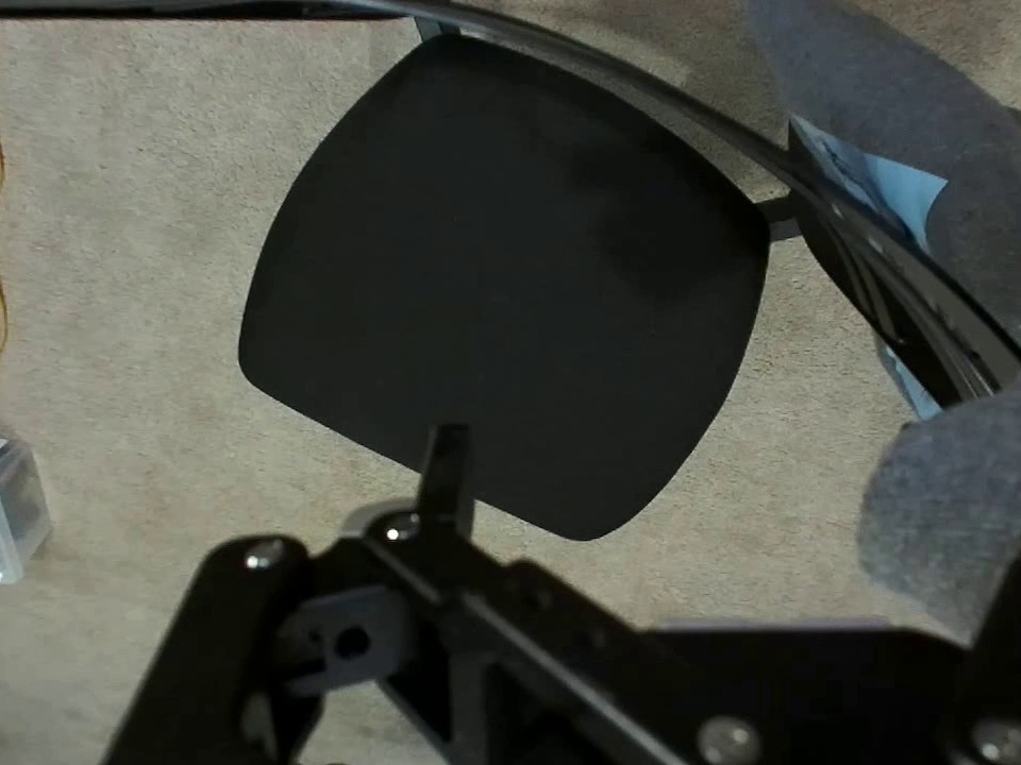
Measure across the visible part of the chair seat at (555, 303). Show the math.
True size: about 42.6 cm
Opposite edges: (299, 175), (727, 389)
Size in the image = sqrt((727 - 299)^2 + (389 - 175)^2) = 479 px
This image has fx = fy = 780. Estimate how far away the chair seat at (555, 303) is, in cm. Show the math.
Distance from the camera = focal length * true size / size in the image = 780 * 42.6 / 479 = 69.4 cm
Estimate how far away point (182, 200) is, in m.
1.207
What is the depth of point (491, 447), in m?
0.782
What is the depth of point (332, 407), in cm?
78.5
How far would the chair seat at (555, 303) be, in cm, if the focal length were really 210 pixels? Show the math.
Distance from the camera = focal length * true size / size in the image = 210 * 42.6 / 479 = 18.7 cm
